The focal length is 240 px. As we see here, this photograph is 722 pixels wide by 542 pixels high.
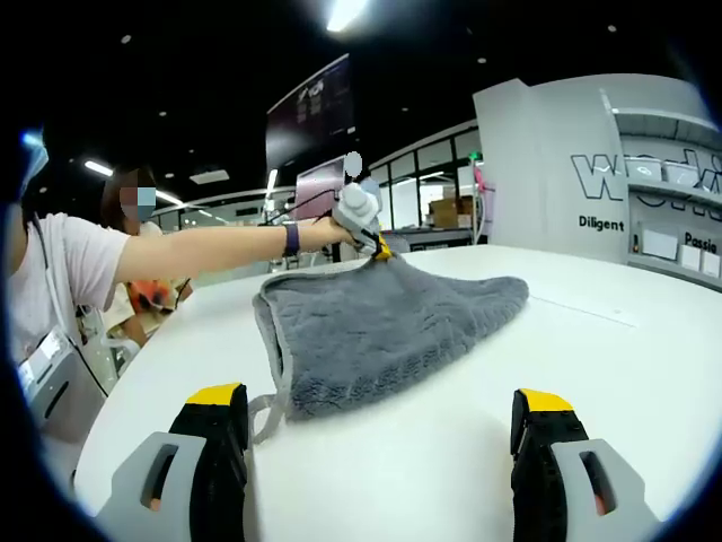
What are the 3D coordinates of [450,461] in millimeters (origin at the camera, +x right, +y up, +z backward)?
(38, -90, -91)

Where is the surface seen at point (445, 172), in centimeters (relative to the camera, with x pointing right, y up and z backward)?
(119.4, 188.3, -366.6)

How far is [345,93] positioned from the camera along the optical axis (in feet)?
1.94

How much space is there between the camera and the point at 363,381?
0.14 meters

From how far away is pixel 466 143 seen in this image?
122.90 inches

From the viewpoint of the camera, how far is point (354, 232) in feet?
1.41

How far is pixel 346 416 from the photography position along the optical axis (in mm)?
132

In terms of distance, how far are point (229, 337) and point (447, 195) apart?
4.11 m

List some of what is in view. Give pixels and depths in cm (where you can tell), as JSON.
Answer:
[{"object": "towel", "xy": [384, 329], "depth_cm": 20.6}, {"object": "person", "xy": [68, 271]}, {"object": "table", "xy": [632, 350]}]

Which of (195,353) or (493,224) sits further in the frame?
(493,224)

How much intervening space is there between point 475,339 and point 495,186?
8.812 ft

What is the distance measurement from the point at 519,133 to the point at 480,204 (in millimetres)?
987

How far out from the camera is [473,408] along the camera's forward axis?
127mm

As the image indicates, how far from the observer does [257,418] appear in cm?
12.5

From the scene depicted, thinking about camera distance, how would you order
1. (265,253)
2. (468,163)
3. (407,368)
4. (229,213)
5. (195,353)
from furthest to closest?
(229,213), (468,163), (265,253), (195,353), (407,368)

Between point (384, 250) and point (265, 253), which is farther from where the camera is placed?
point (384, 250)

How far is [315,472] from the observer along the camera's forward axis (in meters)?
0.09

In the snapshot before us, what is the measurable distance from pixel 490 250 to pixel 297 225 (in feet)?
2.44
